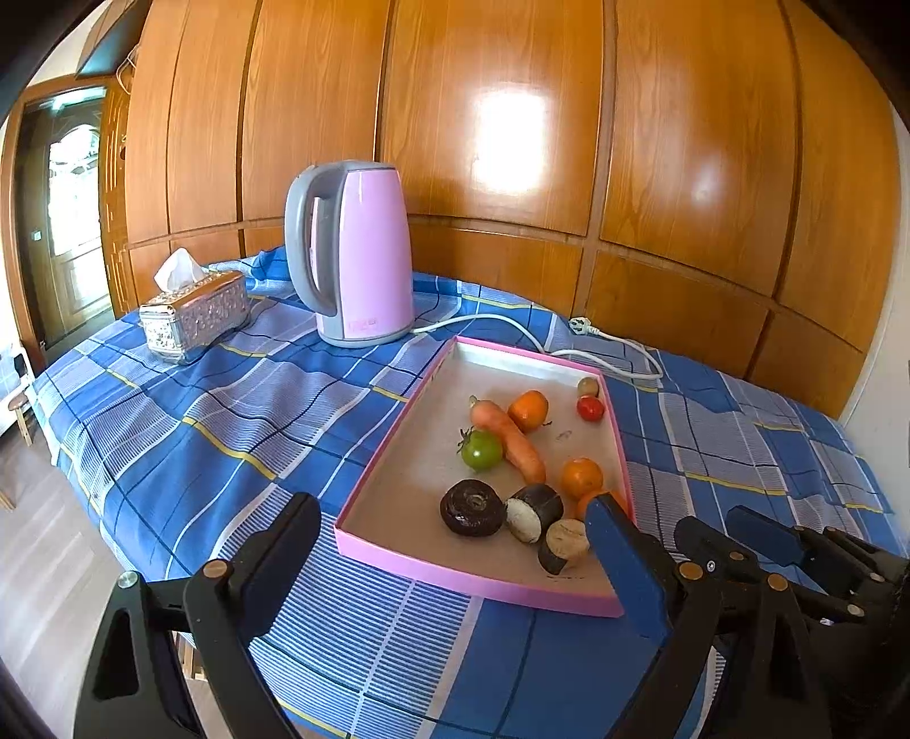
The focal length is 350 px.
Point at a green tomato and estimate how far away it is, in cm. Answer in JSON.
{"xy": [482, 447], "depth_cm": 26.4}
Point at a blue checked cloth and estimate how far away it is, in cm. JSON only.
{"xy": [178, 460], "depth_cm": 24.4}
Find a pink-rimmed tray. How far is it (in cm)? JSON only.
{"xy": [390, 527], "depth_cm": 22.4}
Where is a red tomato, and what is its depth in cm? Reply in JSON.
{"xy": [589, 406], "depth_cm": 34.5}
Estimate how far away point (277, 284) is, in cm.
65.9
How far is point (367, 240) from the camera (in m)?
0.38
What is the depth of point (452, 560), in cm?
20.6
